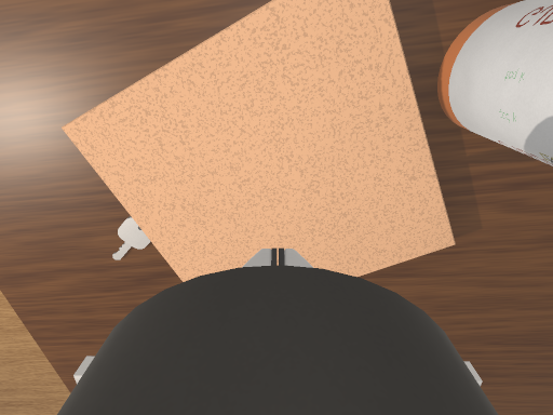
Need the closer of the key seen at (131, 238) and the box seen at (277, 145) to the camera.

the box

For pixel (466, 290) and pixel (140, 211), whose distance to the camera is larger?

pixel (466, 290)

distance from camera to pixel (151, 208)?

206mm

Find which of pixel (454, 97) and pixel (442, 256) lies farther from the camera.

pixel (442, 256)

